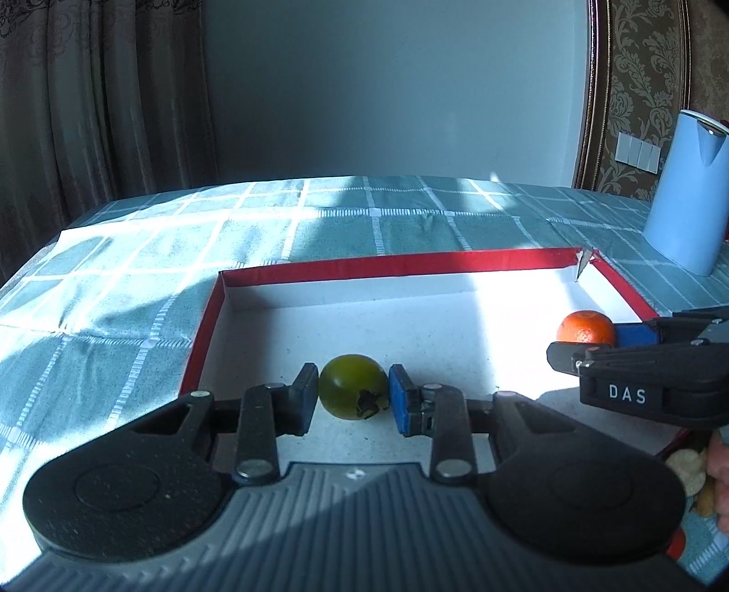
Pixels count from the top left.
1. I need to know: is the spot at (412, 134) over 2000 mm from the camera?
nope
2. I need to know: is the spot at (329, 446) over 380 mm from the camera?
nope
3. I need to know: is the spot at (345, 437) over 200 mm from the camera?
nope
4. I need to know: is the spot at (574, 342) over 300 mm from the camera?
nope
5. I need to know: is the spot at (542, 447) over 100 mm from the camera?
nope
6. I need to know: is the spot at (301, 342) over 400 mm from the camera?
nope
